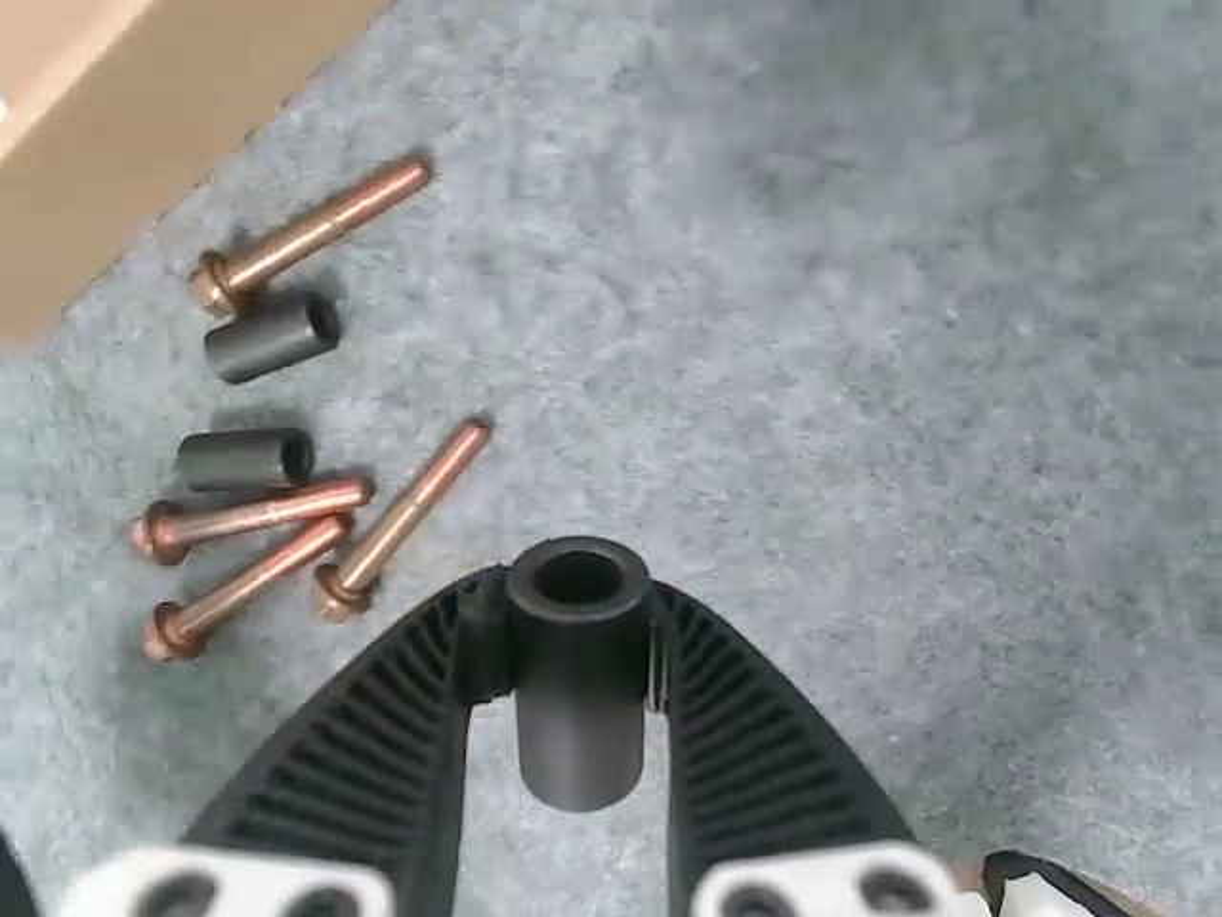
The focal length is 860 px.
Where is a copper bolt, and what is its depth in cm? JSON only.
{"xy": [222, 281], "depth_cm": 24.6}
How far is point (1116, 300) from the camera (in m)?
0.224
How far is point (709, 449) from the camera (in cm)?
24.8
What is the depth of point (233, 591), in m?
0.268
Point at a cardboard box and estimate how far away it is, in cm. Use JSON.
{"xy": [128, 94], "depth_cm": 19.9}
